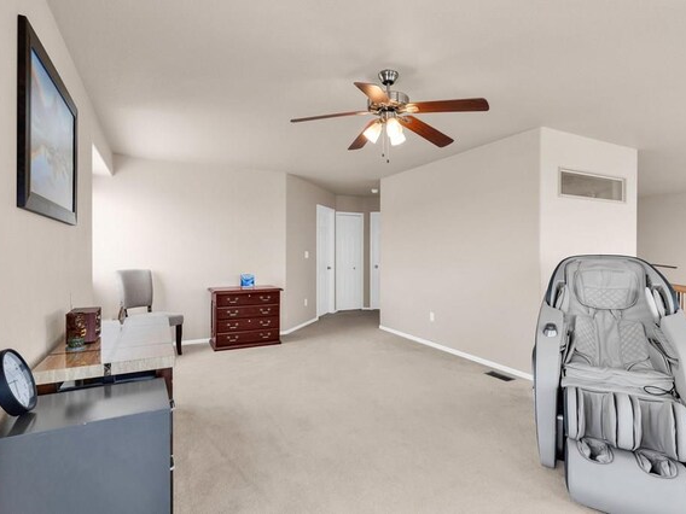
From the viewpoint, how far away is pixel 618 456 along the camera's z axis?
1842 millimetres

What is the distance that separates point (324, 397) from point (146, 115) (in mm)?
2906

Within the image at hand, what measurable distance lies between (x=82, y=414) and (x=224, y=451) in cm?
129

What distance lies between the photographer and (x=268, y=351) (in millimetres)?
4825

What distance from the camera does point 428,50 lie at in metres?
2.27

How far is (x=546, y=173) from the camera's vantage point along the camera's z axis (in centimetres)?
363

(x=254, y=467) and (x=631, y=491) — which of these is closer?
(x=631, y=491)

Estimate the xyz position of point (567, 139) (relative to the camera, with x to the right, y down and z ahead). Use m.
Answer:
(2.22, -1.16, 3.76)

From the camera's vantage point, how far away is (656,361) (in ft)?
7.09

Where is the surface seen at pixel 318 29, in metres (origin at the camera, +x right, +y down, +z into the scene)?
(-0.13, -1.23, 2.11)

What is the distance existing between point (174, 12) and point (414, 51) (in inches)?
51.8

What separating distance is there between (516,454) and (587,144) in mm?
3173

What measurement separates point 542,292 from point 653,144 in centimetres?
213

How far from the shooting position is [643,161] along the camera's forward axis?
4790 millimetres

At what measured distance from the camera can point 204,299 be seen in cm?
531

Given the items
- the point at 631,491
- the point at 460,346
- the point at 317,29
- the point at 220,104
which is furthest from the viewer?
the point at 460,346

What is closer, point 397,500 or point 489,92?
point 397,500

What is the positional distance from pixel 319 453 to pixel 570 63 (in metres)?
2.92

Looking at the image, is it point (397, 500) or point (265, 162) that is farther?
point (265, 162)

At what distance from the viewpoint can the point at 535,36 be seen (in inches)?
83.7

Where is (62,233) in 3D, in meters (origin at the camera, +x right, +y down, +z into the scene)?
(-1.54, -0.13, 2.18)

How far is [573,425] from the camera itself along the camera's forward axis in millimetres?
1980

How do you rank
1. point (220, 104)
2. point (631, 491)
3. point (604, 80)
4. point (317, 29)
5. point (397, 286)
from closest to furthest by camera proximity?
point (631, 491) → point (317, 29) → point (604, 80) → point (220, 104) → point (397, 286)
